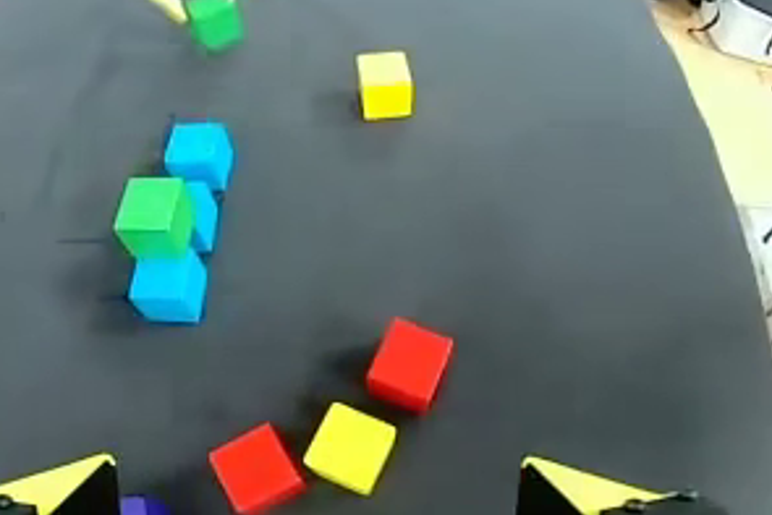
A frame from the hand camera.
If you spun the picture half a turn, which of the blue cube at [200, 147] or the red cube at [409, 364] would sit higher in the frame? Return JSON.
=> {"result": "the red cube"}
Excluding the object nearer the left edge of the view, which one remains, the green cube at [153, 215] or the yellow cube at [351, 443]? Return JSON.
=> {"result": "the yellow cube"}
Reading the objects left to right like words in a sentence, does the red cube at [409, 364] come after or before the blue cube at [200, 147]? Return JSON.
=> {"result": "after"}
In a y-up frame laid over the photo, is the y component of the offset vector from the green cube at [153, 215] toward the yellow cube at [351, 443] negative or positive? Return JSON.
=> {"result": "negative"}
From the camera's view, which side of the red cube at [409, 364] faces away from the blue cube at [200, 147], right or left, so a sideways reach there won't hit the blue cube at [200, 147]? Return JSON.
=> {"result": "right"}
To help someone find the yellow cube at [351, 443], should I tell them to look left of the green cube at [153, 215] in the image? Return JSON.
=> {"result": "no"}
